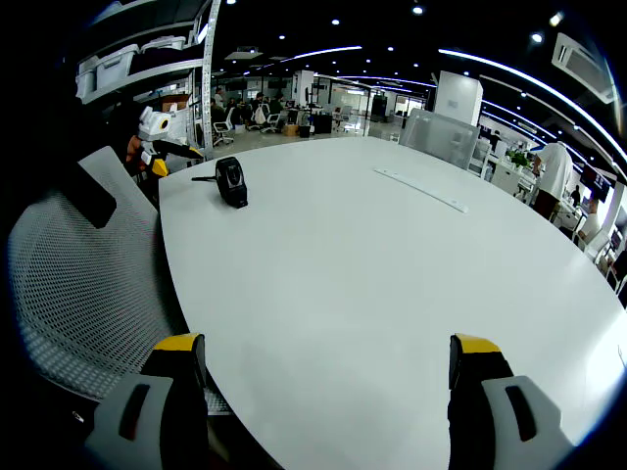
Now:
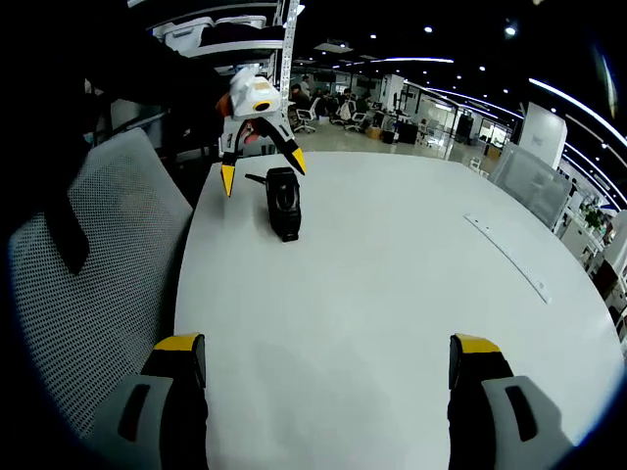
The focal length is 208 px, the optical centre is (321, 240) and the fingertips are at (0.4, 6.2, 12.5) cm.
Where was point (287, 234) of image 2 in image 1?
[239, 202]
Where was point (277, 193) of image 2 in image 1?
[227, 173]
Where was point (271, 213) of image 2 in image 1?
[225, 192]
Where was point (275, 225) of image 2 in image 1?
[229, 199]
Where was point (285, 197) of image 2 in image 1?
[234, 175]
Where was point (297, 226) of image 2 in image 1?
[245, 196]
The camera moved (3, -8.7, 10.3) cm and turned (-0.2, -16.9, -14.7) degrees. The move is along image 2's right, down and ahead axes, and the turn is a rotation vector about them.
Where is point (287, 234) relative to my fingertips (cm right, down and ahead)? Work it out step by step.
In image 1: (239, 202)
Lens distortion: too large to triangulate
Depth ≈ 29.9 cm
Right of the camera = (x − centre x) × depth ÷ focal length = (287 − 321) × 29.9 ÷ 208 = -4.9 cm
Down from the camera = (y − centre y) × depth ÷ focal length = (234 − 240) × 29.9 ÷ 208 = -0.9 cm
Offset = (right, down, depth) − fingertips = (-4.9, -0.9, 29.9) − (0.4, 6.2, 12.5) = (-5.3, -7.1, 17.4) cm
Between the fingers? no
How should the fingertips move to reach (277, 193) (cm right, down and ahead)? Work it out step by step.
In image 1: (227, 173)
Lens distortion: too large to triangulate
Depth ≈ 29.3 cm
Right of the camera ≈ -6.3 cm
Down from the camera ≈ -6.9 cm
Offset = (right, down, depth) − fingertips = (-6.3, -6.9, 29.3) − (0.4, 6.2, 12.5) = (-6.7, -13.1, 16.8) cm
Between the fingers? no
